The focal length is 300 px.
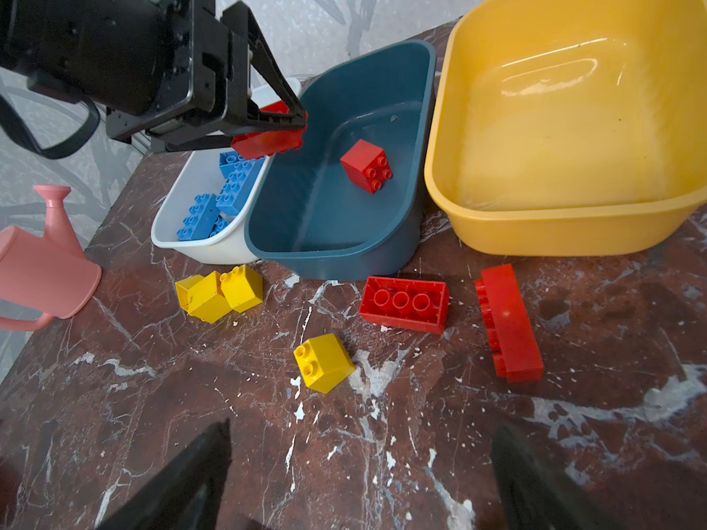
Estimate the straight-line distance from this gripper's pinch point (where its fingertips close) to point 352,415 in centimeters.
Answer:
14.2

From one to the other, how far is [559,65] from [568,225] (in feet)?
0.707

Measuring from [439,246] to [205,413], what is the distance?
0.264 meters

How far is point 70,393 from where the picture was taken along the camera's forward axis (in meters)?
0.395

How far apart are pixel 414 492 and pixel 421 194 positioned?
195mm

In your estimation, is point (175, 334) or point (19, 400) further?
point (19, 400)

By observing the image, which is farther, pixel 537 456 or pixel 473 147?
pixel 473 147

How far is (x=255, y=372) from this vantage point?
0.283 metres

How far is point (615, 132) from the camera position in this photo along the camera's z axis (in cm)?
23.5

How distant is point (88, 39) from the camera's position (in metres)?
0.136

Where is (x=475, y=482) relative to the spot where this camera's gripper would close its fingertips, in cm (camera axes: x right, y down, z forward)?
(7.1, 7.0, 8.2)

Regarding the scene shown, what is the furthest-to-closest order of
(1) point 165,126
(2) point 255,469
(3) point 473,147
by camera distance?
1. (3) point 473,147
2. (2) point 255,469
3. (1) point 165,126

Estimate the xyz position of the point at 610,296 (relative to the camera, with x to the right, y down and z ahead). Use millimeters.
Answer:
(166, 19, 190)

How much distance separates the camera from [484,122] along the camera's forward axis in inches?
11.66

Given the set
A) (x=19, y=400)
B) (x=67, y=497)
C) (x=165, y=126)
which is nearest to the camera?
(x=165, y=126)

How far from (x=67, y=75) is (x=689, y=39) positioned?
35.8 cm

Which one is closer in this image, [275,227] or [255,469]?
[255,469]

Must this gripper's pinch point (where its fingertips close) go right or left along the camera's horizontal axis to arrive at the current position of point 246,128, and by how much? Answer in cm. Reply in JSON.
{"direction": "left", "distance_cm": 6.7}

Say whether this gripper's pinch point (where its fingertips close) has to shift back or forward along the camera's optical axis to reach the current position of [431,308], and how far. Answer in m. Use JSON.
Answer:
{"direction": "forward", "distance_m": 0.123}

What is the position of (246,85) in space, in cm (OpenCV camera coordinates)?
(-6.1, -9.5, 17.1)

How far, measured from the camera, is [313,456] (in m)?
0.224

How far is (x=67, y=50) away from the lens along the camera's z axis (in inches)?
5.25

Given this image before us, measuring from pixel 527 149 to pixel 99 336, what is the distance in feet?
1.886

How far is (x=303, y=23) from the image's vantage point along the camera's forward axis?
0.477 m

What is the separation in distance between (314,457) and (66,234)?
1.750 ft

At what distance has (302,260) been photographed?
23.8 cm

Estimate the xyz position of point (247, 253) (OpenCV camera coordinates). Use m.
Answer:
(-0.117, -0.012, 0.331)
